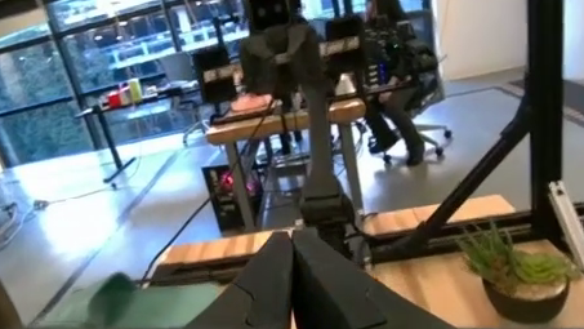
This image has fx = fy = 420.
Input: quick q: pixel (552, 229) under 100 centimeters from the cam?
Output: yep
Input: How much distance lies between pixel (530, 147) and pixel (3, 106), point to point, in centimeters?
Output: about 559.8 centimeters
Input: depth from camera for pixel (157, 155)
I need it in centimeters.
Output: about 502.2 centimeters
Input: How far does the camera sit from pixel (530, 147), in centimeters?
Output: about 73.6 centimeters
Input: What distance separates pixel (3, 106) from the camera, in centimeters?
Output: about 472.0 centimeters
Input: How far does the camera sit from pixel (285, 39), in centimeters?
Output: about 45.6 centimeters
